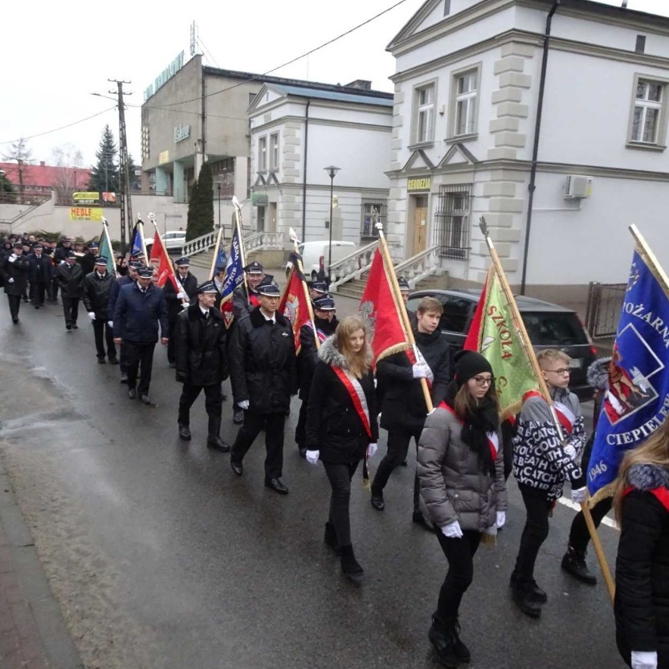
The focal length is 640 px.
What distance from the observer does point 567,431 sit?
4232mm

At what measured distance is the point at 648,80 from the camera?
19368mm

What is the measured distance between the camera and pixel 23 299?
64.1ft

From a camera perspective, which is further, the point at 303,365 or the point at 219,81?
the point at 219,81

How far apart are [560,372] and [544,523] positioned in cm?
97

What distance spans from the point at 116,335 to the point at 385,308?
15.8 feet

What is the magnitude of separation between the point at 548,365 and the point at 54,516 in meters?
4.10

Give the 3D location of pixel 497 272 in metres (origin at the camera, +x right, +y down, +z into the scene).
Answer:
(1.20, -0.45, 4.70)

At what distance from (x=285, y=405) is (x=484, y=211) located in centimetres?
1437

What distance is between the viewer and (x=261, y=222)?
3532 centimetres

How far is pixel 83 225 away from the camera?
47.0 m

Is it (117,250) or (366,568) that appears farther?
(117,250)

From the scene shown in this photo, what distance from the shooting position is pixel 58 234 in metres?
44.0

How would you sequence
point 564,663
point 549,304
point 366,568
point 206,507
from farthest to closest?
point 549,304 > point 206,507 > point 366,568 > point 564,663

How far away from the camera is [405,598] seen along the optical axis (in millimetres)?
4219

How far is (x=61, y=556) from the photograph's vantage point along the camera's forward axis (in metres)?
4.65

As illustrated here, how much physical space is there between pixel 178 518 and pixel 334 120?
94.4 feet

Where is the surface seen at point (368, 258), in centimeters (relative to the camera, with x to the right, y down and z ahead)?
(134, -304, 2554)

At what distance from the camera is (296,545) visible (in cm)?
492

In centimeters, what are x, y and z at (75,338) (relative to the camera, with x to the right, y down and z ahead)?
(-543, 8, 1345)

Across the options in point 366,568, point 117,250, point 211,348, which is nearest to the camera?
point 366,568

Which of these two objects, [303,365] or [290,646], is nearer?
[290,646]

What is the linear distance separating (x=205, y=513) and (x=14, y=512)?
5.05 ft
